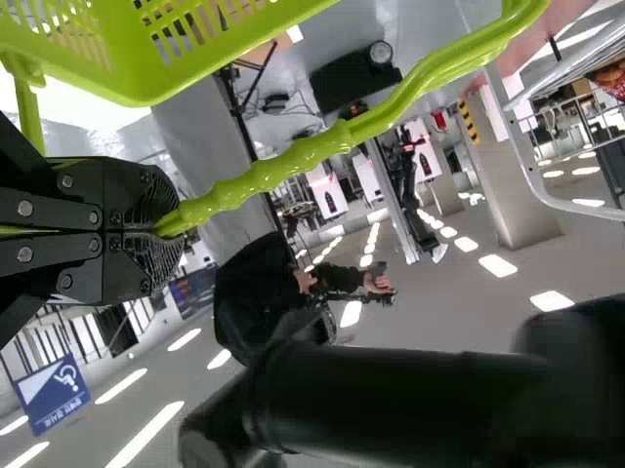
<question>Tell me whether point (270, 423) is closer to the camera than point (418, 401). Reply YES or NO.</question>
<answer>NO</answer>
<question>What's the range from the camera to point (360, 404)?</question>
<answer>24.5 centimeters</answer>
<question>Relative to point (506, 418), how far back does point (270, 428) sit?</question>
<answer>6.3 centimeters</answer>
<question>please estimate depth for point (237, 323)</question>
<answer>147.9 centimeters</answer>
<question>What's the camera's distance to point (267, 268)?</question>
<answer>155.5 centimeters</answer>
